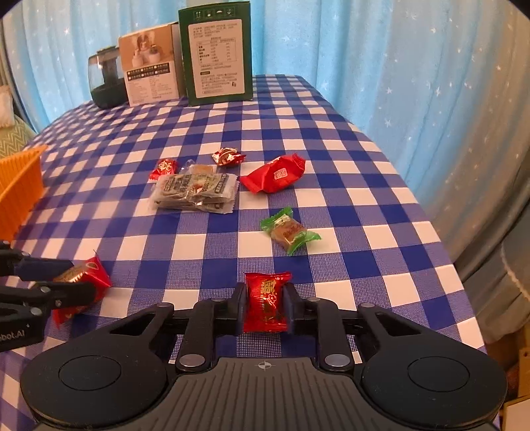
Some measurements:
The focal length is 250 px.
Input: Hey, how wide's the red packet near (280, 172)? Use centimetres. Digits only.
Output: 3.0
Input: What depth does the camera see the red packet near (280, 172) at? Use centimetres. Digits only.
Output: 23.8
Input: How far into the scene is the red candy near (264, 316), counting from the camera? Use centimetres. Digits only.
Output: 13.0
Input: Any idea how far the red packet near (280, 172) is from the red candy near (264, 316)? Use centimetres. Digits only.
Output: 15.0
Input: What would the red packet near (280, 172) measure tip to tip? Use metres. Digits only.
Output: 0.062
